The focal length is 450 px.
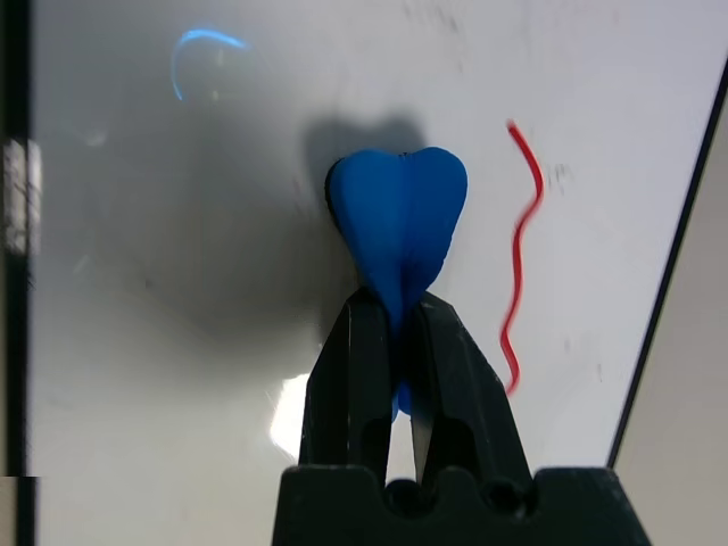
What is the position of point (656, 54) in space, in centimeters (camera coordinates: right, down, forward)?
(10.0, -7.3, 14.8)

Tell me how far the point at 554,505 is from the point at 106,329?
10.9 centimetres

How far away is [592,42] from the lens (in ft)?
0.46

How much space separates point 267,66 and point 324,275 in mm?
58

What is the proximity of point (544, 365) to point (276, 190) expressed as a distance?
0.373ft

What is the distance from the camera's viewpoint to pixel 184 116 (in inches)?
4.36

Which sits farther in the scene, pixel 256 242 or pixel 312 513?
pixel 256 242

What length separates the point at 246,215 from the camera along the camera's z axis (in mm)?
120

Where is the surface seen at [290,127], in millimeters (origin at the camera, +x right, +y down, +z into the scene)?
(-18, -38, 119)

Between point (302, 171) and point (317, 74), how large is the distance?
0.03 m

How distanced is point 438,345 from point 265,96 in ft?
0.25

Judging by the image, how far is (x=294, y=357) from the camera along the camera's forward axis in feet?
0.44

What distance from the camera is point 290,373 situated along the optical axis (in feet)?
0.44

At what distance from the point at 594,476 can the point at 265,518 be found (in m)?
0.11

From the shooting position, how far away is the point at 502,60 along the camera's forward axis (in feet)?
0.43

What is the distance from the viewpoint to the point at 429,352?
93 mm

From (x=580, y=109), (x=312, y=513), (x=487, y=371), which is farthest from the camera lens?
(x=580, y=109)

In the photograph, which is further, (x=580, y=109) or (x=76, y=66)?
(x=580, y=109)

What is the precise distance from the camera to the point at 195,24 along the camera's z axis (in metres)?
0.11

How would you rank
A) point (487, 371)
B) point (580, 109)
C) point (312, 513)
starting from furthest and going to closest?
point (580, 109) > point (487, 371) > point (312, 513)

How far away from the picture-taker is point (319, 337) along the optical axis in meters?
0.13

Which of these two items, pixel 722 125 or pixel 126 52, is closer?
pixel 126 52

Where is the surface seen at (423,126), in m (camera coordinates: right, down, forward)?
(0.019, -0.042, 0.130)
